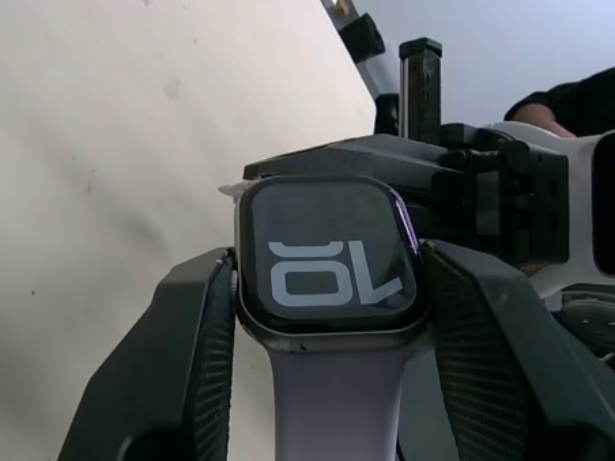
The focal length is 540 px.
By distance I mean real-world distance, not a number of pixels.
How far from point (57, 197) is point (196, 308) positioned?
0.427 feet

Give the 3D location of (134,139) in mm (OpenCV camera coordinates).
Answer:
(-78, -41, 233)

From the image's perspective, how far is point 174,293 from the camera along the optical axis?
83 mm

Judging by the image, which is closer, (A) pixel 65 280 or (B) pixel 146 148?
(A) pixel 65 280

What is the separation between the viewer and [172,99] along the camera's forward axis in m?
0.27

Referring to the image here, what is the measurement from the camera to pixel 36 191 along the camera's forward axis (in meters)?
0.18

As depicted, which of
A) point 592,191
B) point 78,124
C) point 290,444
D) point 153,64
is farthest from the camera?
point 153,64

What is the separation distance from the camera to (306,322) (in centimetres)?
8.8

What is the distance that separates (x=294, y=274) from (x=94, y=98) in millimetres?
165

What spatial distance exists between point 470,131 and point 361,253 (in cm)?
9.6

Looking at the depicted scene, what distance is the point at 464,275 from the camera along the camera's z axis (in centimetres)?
8.3

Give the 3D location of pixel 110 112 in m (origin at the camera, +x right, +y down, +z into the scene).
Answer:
(-0.086, -0.051, 0.226)

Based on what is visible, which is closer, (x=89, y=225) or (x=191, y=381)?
(x=191, y=381)

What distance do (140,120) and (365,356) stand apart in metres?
0.19

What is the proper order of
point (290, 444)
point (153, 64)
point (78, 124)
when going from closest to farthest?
1. point (290, 444)
2. point (78, 124)
3. point (153, 64)

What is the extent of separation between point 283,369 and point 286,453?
0.057 ft

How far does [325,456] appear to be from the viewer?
0.323ft

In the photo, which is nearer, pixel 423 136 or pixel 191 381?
pixel 191 381

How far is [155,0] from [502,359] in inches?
11.48

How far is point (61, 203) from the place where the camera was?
18.5cm

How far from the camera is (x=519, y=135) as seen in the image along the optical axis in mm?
180

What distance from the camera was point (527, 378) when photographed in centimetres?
6.2

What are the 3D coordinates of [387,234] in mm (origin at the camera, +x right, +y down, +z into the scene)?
(15, 1, 104)
